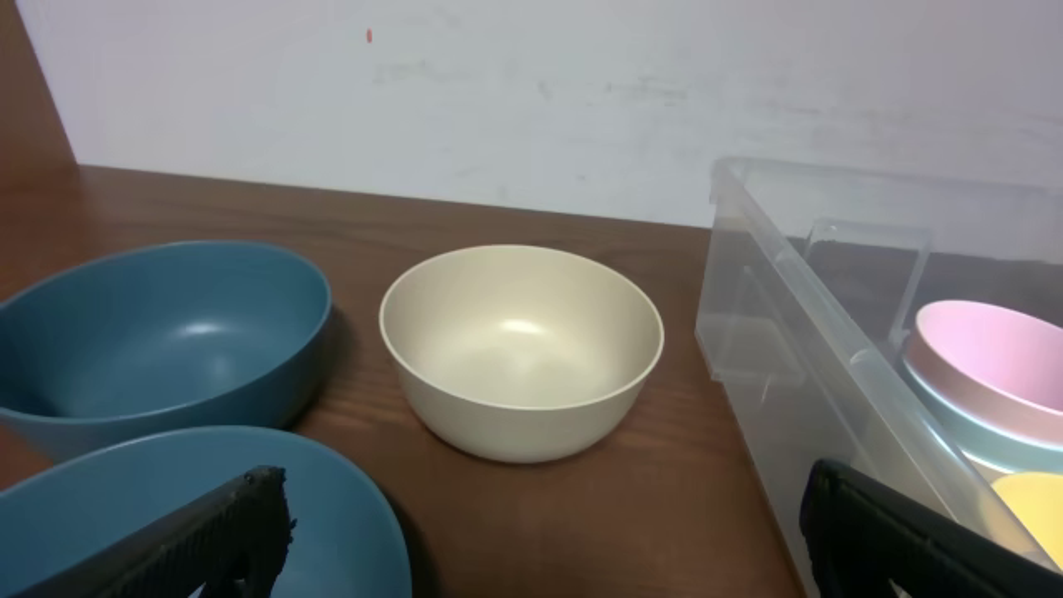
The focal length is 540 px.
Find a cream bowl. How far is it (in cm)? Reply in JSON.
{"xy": [522, 331], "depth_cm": 40.0}
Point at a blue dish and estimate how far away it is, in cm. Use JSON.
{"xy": [160, 341], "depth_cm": 35.7}
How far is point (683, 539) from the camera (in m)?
0.28
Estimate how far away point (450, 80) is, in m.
0.55
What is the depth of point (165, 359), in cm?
35.2
